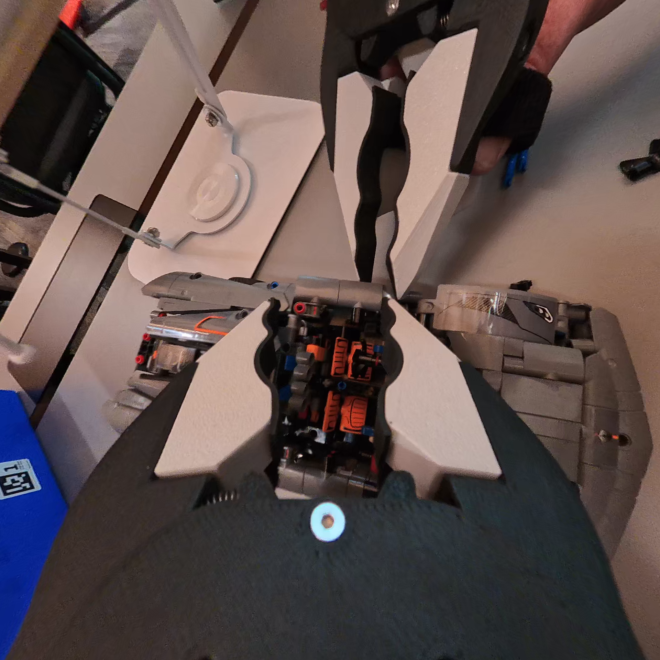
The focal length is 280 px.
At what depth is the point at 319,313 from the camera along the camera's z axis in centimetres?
15.2

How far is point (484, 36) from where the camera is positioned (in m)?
0.09

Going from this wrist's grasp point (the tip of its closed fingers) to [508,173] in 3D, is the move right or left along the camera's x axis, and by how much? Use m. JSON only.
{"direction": "right", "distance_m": 0.119}

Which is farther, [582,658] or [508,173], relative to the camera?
[508,173]

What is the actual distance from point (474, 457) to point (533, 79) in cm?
13.9

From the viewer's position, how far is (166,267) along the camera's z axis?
0.930 feet

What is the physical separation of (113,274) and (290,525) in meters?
0.38

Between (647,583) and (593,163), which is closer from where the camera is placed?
(647,583)

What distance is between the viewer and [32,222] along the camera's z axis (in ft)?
6.09

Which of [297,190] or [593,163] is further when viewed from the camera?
[297,190]

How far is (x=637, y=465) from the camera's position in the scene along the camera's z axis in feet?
0.38

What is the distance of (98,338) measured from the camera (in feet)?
1.00

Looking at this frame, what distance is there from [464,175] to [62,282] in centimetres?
45.8

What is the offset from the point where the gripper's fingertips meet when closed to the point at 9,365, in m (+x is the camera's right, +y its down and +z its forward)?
(-0.411, 0.061, 0.203)

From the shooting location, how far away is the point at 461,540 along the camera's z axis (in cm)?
4.7

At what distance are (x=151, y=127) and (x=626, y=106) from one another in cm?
45.6

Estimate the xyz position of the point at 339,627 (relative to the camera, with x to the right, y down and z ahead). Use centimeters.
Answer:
(0.1, 4.1, 3.8)

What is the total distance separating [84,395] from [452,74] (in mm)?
398

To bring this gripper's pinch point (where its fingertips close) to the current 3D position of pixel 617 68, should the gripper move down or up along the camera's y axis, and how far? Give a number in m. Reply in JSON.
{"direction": "up", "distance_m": 0.153}

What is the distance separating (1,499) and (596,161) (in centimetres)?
52.2

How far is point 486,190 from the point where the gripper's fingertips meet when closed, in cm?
14.2

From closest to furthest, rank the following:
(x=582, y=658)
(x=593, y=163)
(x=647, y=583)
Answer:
(x=582, y=658) → (x=647, y=583) → (x=593, y=163)

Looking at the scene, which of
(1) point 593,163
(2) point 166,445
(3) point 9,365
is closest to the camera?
(2) point 166,445

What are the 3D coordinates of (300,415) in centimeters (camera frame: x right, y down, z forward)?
(-1.6, 4.7, 15.3)

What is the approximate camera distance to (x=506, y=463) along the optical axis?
6.2cm

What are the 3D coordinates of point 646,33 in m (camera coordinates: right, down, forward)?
(0.201, -0.188, 0.176)

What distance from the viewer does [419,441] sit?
0.219 feet
